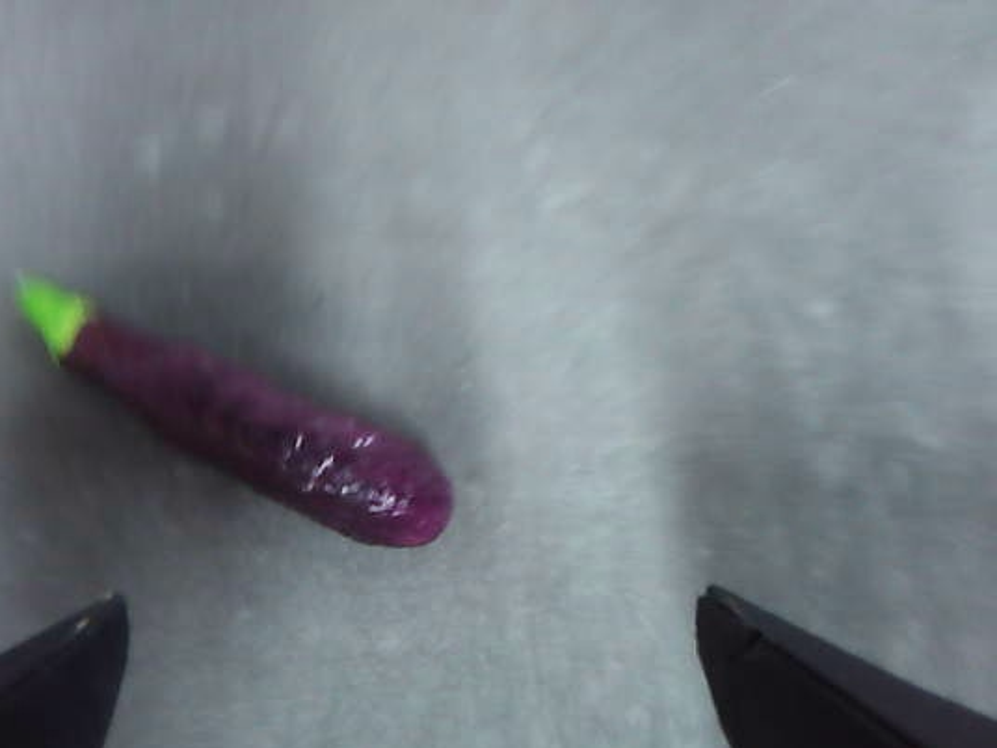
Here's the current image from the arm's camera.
<question>gripper aperture needed for the small dark purple eggplant? Measure in centimeters. Just the number.</question>
<answer>3.8</answer>
<question>What size is the small dark purple eggplant along its longest edge? Measure in centimeters. Just the number.</question>
<answer>16.6</answer>
